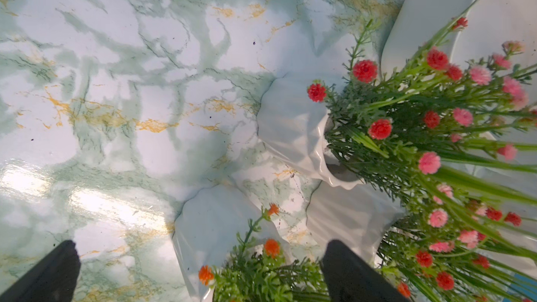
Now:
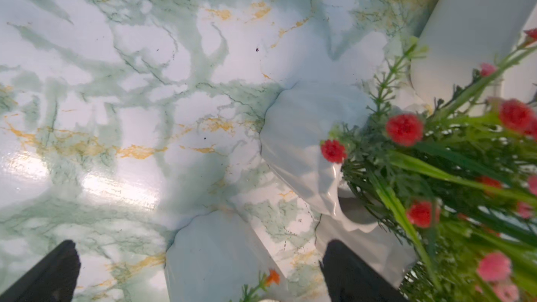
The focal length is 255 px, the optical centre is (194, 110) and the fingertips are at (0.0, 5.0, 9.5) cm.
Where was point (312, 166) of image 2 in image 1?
[301, 131]
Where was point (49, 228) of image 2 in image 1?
[74, 192]
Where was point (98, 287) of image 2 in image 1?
[112, 253]
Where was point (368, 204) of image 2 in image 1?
[348, 163]
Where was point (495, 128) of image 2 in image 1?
[431, 73]
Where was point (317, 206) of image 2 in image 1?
[307, 168]
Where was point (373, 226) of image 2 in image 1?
[354, 183]
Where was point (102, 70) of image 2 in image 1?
[128, 52]
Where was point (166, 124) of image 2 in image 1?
[178, 102]
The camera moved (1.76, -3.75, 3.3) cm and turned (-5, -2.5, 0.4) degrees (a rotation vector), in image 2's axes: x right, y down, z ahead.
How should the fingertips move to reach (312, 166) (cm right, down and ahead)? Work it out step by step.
In image 1: (301, 131)
Lens distortion: small
Without the rotation = (301, 131) rotated by (5, 2.5, -0.4) degrees = (314, 108)
Parallax in y = 108 - 166 = -58 px
Pixels from centre = 108 - 110 = -2 px
Depth = (focal length × move down - pixels from centre × move ahead) / parallax = (255 × (-3.75) - (-2) × 3.3) / (-58) = (-956.25 - (-6.6)) / (-58) = -949.65 / (-58) = 16.4 cm
Right of the camera ≈ 7.6 cm
Down from the camera ≈ 3.4 cm
From the fingertips = (right, down, depth) - fingertips = (7.6, 3.4, 16.4) - (0.0, 5.0, 9.5) = (7.6, -1.6, 6.9) cm
Between the fingers? no
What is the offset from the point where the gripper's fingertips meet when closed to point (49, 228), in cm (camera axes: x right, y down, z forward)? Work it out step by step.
In image 1: (74, 192)
Lens distortion: small
Without the rotation = (74, 192) rotated by (5, 2.5, -0.4) degrees = (90, 168)
Parallax in y = 168 - 228 = -60 px
Pixels from centre = 168 - 110 = 58 px
Depth = (focal length × move down - pixels from centre × move ahead) / parallax = (255 × (-3.75) - 58 × 3.3) / (-60) = (-956.25 - 191.4) / (-60) = -1147.65 / (-60) = 19.1 cm
Right of the camera ≈ -10.9 cm
Down from the camera ≈ 8.4 cm
From the fingertips = (right, down, depth) - fingertips = (-10.9, 8.4, 19.1) - (0.0, 5.0, 9.5) = (-10.9, 3.4, 9.6) cm
Between the fingers? no
